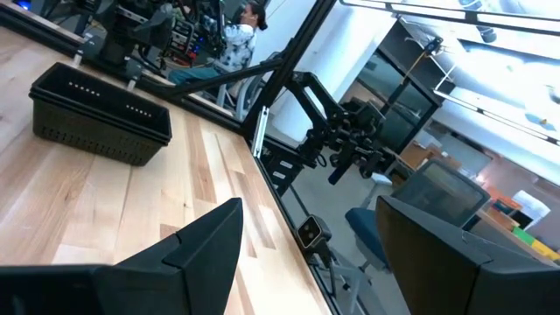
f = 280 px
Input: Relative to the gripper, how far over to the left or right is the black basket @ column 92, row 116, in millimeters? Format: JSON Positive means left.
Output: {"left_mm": 240}
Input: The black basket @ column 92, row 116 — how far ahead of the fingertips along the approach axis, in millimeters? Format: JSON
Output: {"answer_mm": 238}
